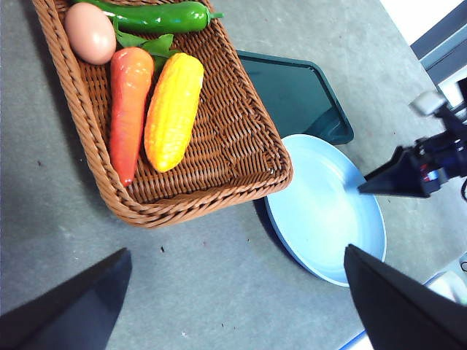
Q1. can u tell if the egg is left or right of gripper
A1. left

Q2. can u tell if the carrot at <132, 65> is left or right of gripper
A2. left

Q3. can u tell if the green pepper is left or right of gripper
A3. left

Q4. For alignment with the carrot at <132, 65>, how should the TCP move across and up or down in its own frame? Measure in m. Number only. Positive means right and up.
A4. [-0.100, 0.059]

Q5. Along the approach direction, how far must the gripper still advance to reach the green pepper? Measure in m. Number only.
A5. 0.308

